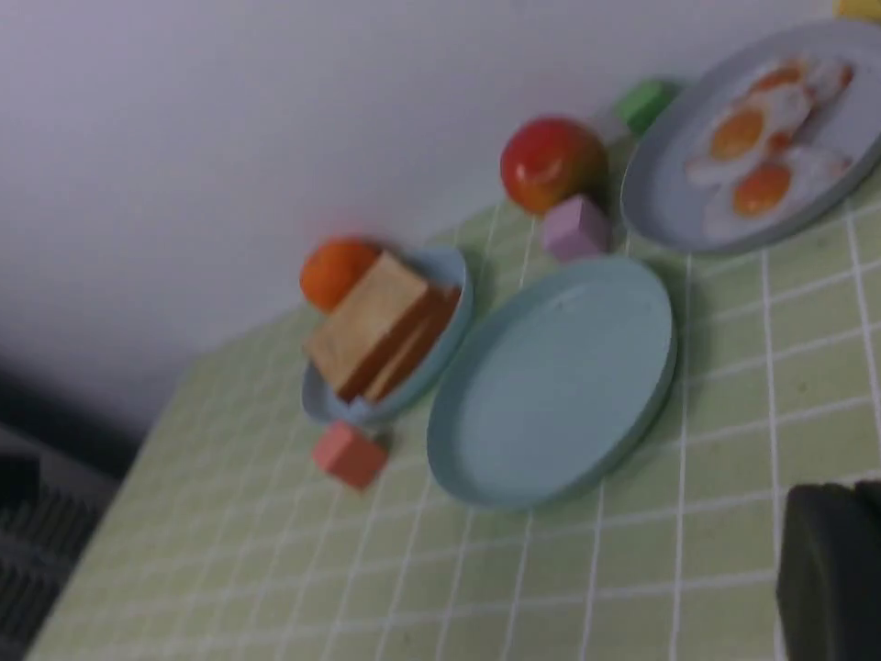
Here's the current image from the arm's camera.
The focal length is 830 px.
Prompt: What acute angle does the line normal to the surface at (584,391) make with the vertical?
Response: Around 2 deg.

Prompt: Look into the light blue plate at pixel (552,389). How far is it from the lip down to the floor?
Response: Around 0.016 m.

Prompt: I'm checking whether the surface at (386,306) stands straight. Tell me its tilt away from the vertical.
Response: Around 89 deg.

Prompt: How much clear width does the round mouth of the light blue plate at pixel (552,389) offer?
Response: Around 0.176 m.

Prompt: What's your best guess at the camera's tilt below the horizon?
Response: Around 29 deg.

